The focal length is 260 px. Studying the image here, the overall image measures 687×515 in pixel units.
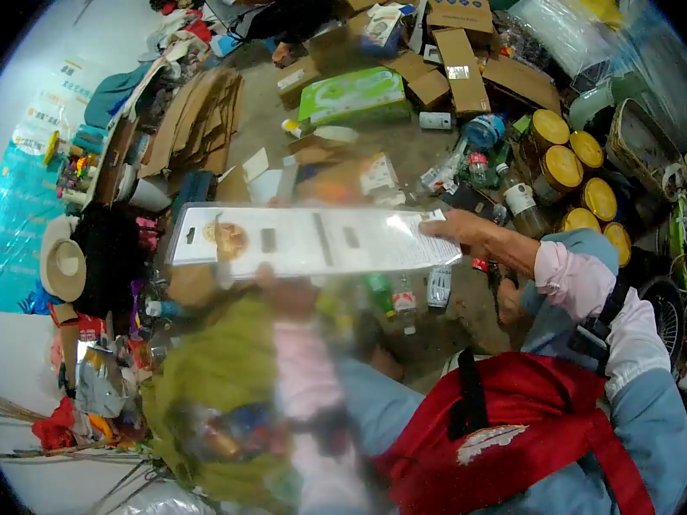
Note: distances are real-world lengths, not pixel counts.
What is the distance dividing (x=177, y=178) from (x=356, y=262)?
1163 millimetres

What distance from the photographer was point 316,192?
834 mm

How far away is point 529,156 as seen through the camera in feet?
2.02

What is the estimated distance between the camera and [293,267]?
298mm

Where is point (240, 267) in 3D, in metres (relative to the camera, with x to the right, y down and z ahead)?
(-0.116, 0.010, 0.282)

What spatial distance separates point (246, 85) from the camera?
4.066ft

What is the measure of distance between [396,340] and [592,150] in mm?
828

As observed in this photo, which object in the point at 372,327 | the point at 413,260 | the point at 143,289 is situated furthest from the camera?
the point at 143,289

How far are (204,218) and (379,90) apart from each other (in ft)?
2.59

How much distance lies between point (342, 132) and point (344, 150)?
2.81 inches

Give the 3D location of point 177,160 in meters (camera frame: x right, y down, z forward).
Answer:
(-0.796, -0.476, 1.023)

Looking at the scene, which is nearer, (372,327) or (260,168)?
(372,327)

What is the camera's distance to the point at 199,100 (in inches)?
39.54

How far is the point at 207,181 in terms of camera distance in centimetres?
107.5

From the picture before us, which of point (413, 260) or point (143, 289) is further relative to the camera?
point (143, 289)

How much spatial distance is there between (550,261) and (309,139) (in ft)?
2.88

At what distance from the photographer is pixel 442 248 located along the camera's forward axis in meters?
0.36

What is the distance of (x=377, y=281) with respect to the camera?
0.75m

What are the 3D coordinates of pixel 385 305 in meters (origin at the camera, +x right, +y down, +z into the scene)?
(0.120, 0.139, 0.745)

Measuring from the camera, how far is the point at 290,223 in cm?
34.1

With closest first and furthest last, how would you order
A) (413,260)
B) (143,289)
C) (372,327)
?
(413,260) < (372,327) < (143,289)

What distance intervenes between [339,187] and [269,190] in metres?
0.32
